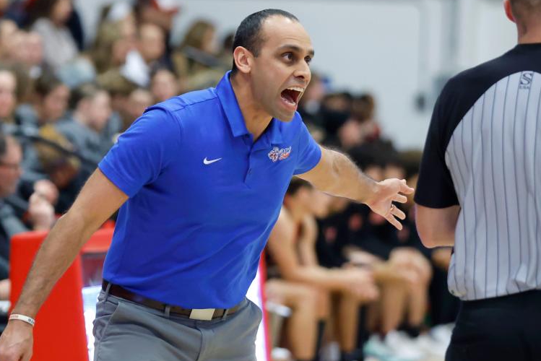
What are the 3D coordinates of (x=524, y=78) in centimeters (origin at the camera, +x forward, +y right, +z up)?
(529, 64, 26)

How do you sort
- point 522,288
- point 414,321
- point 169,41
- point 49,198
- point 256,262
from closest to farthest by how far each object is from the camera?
1. point 522,288
2. point 256,262
3. point 49,198
4. point 414,321
5. point 169,41

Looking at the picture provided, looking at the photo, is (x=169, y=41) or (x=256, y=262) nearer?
(x=256, y=262)

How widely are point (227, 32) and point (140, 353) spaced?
713 inches

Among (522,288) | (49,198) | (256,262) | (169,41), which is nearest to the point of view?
(522,288)

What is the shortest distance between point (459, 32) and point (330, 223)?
1028cm

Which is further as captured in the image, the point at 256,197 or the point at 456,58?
the point at 456,58

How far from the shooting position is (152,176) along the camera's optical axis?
5.60 meters

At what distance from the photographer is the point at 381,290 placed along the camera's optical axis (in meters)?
15.1

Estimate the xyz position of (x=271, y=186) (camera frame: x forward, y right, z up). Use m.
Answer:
(6.06, 0.00, -0.02)

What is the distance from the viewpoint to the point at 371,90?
2452cm

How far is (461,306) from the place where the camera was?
5463mm

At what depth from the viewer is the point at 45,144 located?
464 inches

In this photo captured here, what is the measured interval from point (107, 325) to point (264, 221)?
570mm

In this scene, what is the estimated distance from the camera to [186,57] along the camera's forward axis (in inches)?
822

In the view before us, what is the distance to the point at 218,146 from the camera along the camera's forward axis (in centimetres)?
578

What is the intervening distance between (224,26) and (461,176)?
19.2 m

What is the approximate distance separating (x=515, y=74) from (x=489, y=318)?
0.62 metres

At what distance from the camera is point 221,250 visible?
592 cm

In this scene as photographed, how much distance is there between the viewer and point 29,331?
5263 millimetres

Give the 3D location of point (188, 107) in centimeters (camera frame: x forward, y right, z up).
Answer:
(578, -22, 20)

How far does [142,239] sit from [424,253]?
10564 millimetres

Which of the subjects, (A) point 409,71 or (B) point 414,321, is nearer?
(B) point 414,321
